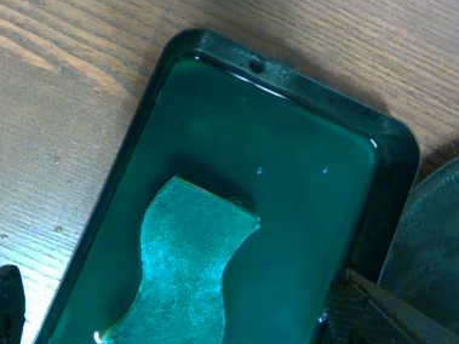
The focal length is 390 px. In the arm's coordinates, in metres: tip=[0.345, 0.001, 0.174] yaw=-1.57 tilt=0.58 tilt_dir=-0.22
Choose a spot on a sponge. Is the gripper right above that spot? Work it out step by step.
Sponge: at (187, 270)
Going straight down, the gripper lands at: (139, 228)
Error right in the picture ≈ 0.030 m
Error up in the picture ≈ -0.025 m
Picture right, in the arm's axes = (cos(yaw), sin(yaw)) = (cos(-1.57), sin(-1.57)) = (0.001, -1.000)
Picture up, in the arm's axes = (-sin(yaw), cos(yaw)) = (1.000, 0.001)
Move = error right · picture right + error up · picture up = 0.030 · (0.001, -1.000) + (-0.025) · (1.000, 0.001) = (-0.025, -0.030) m
Goal = tip + move = (0.345, 0.001) + (-0.025, -0.030) = (0.320, -0.029) m
Distance to move = √((-0.025)² + (-0.030)²) = 0.039 m
Lined up (within 0.02 m)? 0.039 ≥ 0.02, so no
